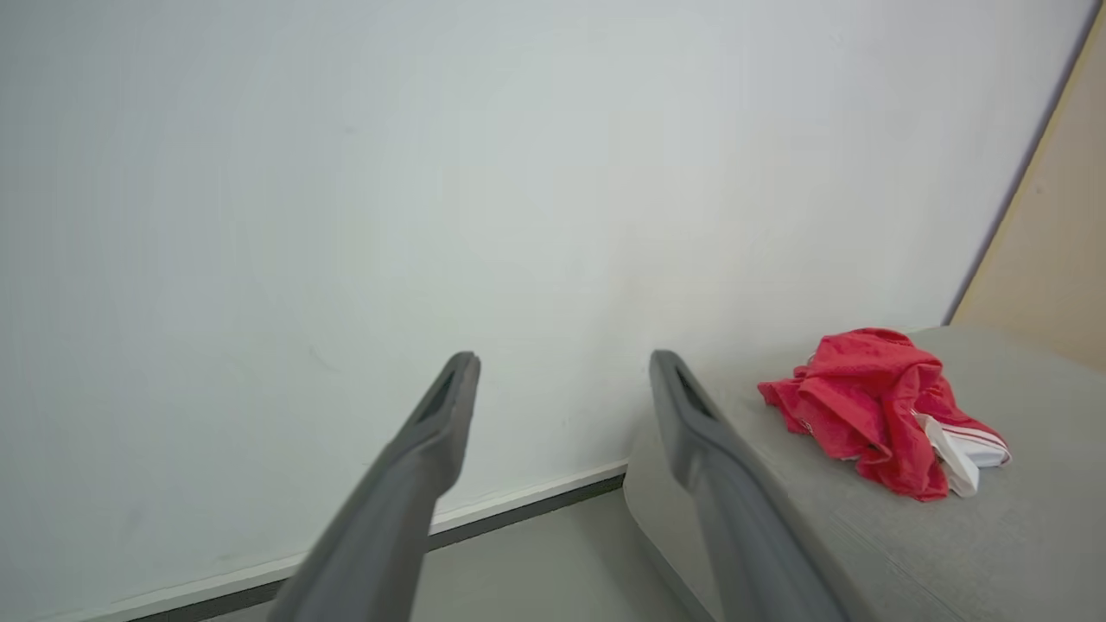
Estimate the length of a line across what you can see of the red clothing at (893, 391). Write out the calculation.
Actual span ≈ 14.6 cm
Opposite edges: (837, 457), (927, 353)
Span in pixels = √((927 − 837)² + (457 − 353)²) = 138 px
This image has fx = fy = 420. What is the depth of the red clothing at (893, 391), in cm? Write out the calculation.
Distance from the camera = focal length × actual span ÷ span in pixels = 420 × 14.6 ÷ 138 = 44.4 cm
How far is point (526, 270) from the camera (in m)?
0.56
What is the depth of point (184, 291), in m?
0.39
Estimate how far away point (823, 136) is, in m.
0.71
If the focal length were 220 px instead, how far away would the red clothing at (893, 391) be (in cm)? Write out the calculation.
Distance from the camera = focal length × actual span ÷ span in pixels = 220 × 14.6 ÷ 138 = 23.3 cm
